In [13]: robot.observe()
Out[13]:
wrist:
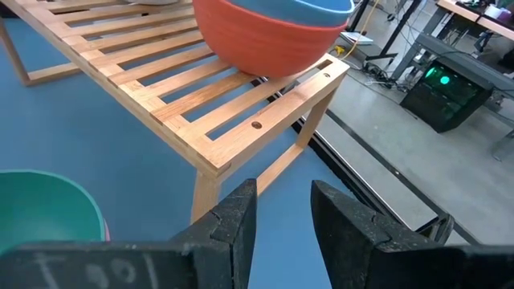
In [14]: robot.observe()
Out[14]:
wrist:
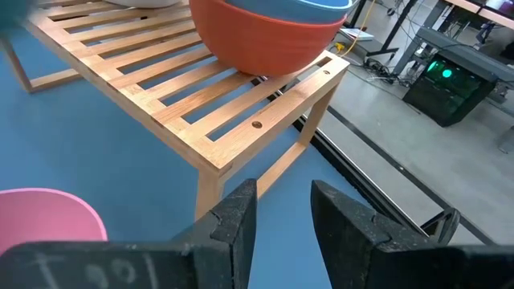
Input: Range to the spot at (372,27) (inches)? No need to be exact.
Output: 140
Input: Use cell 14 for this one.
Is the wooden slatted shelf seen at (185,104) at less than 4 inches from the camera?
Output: No
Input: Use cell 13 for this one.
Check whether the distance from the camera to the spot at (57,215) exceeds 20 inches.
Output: No
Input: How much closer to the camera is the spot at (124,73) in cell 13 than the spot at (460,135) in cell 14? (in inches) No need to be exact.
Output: 86
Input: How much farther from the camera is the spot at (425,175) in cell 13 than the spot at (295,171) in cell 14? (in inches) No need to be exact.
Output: 60
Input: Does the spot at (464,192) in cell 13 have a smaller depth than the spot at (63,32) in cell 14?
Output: No
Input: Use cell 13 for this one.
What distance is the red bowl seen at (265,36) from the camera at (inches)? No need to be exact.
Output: 8
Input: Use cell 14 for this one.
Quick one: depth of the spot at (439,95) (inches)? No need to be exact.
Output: 93
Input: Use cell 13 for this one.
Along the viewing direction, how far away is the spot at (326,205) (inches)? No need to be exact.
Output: 4
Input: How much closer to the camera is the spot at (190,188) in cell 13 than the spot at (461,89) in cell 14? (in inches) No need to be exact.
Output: 74
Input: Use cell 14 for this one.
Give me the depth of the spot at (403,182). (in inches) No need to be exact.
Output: 70
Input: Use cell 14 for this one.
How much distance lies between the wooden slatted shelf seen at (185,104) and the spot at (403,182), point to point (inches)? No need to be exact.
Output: 75
